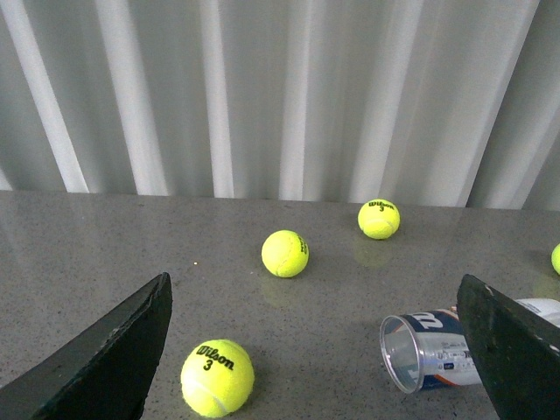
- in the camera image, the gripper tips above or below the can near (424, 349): above
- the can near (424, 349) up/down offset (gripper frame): down 195 mm
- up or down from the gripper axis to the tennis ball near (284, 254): down
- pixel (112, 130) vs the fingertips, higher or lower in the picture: higher
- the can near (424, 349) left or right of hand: right
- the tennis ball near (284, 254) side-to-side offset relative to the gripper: left 1 mm
